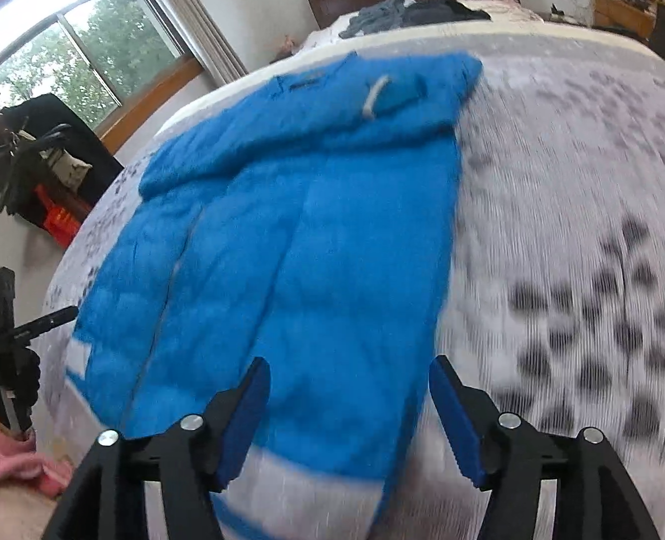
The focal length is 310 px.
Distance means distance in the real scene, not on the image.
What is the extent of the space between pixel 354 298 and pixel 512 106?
0.260 metres

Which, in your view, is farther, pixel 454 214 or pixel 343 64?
pixel 343 64

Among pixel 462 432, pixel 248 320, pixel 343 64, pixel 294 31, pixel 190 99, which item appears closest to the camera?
pixel 462 432

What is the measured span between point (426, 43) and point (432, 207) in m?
0.435

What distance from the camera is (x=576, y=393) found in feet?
0.359

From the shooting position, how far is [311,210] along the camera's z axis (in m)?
0.218

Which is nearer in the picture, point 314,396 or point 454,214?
point 314,396

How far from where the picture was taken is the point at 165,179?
0.373 m

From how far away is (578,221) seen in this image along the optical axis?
0.505ft

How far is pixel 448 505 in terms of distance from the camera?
10.9 centimetres

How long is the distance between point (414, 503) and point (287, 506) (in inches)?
2.49

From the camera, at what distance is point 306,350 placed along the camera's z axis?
160 millimetres

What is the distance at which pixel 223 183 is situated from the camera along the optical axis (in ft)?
1.031

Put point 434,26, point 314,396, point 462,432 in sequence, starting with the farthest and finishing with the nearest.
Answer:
point 434,26
point 314,396
point 462,432

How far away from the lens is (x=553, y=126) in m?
0.207

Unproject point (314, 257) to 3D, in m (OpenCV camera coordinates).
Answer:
(-0.011, -0.008, 0.192)

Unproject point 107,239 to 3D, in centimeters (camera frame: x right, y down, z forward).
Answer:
(-42.8, -6.3, 46.7)

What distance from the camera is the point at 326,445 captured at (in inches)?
5.08

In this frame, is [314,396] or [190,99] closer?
[314,396]

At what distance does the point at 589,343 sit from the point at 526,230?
0.083 metres

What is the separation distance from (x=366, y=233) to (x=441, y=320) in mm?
69

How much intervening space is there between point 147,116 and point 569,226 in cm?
214.3

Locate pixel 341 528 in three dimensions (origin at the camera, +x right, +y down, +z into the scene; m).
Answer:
(0.002, 0.119, 0.105)
